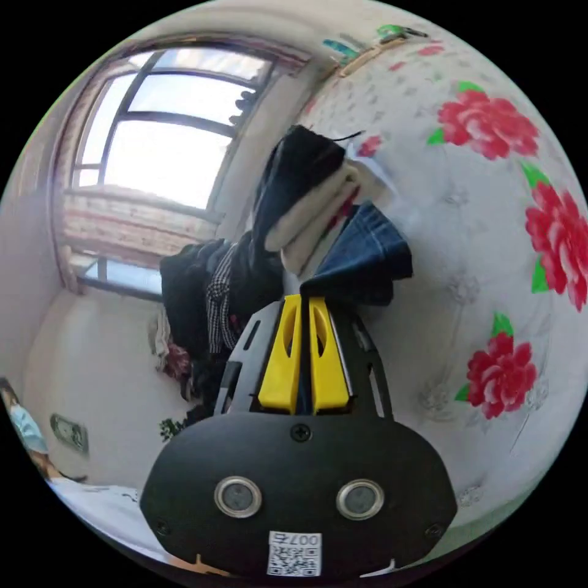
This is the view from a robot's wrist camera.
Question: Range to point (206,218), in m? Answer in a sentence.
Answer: Seen from the camera, point (206,218) lies at a depth of 1.375 meters.

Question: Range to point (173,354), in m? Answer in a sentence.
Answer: Seen from the camera, point (173,354) lies at a depth of 1.315 meters.

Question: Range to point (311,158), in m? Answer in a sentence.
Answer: Seen from the camera, point (311,158) lies at a depth of 0.259 meters.

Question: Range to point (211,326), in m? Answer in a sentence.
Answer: Seen from the camera, point (211,326) lies at a depth of 0.517 meters.

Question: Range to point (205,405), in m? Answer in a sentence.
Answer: Seen from the camera, point (205,405) lies at a depth of 0.863 meters.

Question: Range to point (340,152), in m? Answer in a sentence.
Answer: Seen from the camera, point (340,152) lies at a depth of 0.236 meters.

